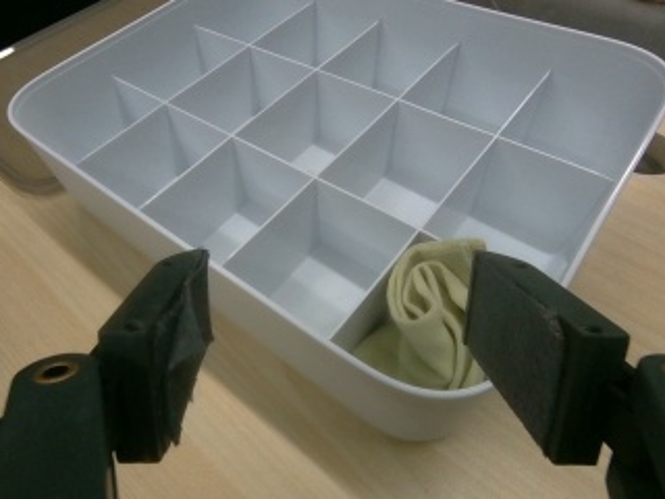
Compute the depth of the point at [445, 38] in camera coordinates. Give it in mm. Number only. 309
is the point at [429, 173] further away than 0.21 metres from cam yes
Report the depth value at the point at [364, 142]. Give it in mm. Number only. 267
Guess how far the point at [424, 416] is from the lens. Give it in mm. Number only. 163
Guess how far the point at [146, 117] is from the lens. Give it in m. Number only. 0.277
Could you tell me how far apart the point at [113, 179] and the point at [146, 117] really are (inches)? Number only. 1.8
